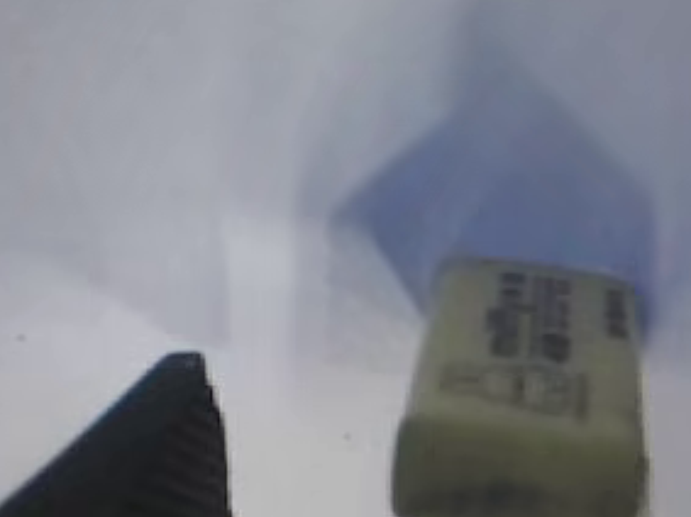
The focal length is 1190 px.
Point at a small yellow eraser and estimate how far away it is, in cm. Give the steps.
Location: (518, 440)
Edges: (412, 386), (642, 420)
Span in the image = √((642 − 412)² + (420 − 386)²) = 232 px
True span ≈ 2.1 cm
Depth = focal length × true span ÷ span in the image = 1190 × 2.1 ÷ 232 = 10.8 cm
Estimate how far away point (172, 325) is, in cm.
14.1
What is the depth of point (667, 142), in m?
0.126
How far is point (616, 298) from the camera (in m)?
0.129
